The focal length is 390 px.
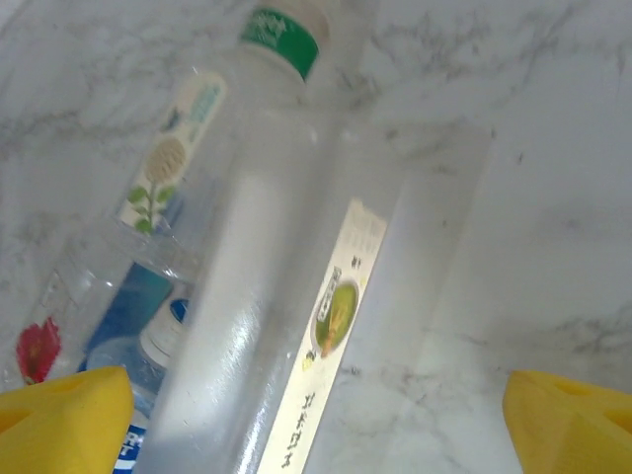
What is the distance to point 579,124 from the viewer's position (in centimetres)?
14.1

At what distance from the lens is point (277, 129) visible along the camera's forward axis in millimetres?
146

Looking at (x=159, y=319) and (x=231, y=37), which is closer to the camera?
(x=159, y=319)

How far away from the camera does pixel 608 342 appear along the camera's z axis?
0.410 feet

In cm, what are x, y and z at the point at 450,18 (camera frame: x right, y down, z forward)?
(6.2, -10.2, 17.6)

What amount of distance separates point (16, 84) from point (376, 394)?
0.563 metres

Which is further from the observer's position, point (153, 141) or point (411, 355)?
point (153, 141)

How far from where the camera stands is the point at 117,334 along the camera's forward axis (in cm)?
19.6

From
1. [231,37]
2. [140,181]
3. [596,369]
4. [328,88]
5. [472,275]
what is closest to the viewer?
[596,369]

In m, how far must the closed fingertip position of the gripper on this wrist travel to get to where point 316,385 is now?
0.056

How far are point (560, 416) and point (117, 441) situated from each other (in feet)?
0.309

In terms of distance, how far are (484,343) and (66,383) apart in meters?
0.132

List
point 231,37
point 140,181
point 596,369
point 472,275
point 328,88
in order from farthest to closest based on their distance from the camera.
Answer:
point 231,37 > point 328,88 > point 140,181 > point 472,275 > point 596,369

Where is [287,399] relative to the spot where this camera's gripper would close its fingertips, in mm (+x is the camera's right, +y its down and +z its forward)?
(-10, 19, 42)

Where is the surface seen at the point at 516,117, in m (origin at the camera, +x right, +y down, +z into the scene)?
(0.080, -0.049, 0.153)

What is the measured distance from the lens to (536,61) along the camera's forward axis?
0.502ft

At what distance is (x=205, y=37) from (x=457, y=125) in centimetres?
20.3

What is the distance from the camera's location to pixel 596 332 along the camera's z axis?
12.7 cm

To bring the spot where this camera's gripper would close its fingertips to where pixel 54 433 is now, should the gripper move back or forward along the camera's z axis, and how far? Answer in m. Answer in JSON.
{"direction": "back", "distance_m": 0.025}

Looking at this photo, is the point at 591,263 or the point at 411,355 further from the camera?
the point at 411,355

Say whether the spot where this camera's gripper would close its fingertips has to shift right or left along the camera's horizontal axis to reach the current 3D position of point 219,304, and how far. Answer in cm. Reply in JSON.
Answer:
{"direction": "left", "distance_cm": 3.6}

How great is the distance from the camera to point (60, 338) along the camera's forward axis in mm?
207

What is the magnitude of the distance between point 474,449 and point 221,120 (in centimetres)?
16.1

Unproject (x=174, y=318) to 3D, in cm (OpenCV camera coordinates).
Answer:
(-6.4, 3.5, 17.6)

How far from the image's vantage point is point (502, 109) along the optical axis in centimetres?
15.7

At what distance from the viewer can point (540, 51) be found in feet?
0.501

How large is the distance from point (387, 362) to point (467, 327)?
3.6 centimetres
